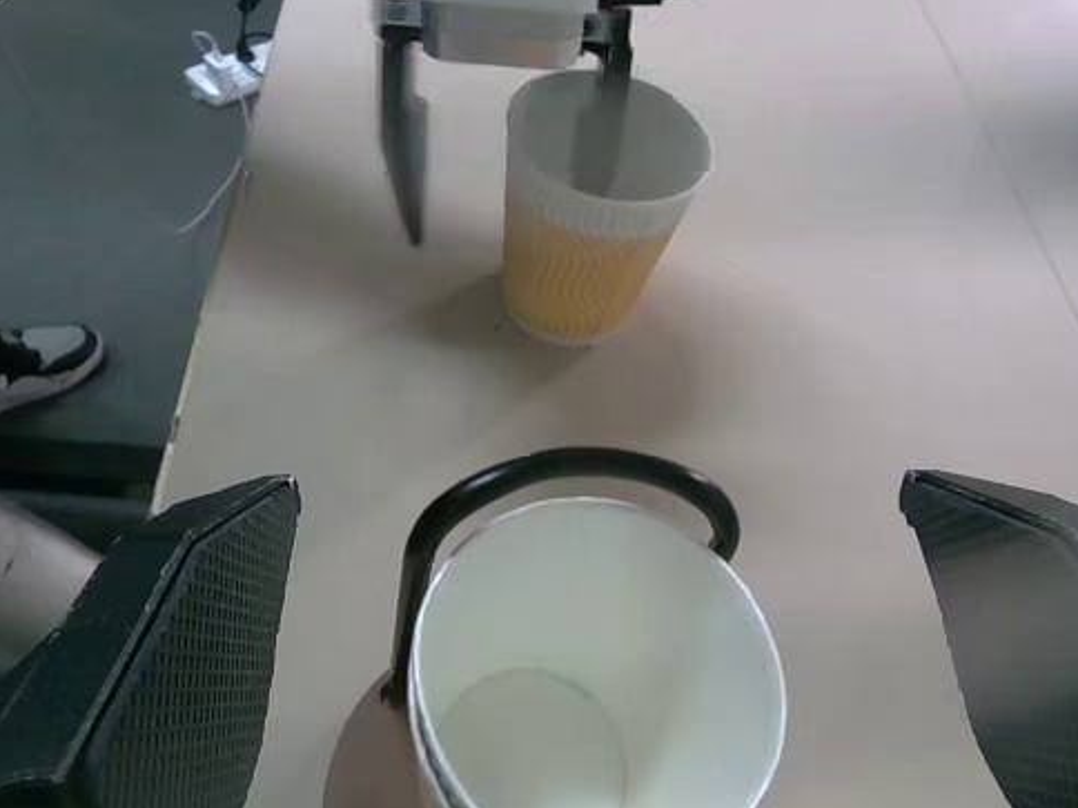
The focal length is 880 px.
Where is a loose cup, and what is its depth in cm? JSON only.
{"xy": [586, 210], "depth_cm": 28.5}
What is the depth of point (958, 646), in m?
0.090
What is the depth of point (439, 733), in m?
0.254
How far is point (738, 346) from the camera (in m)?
0.364
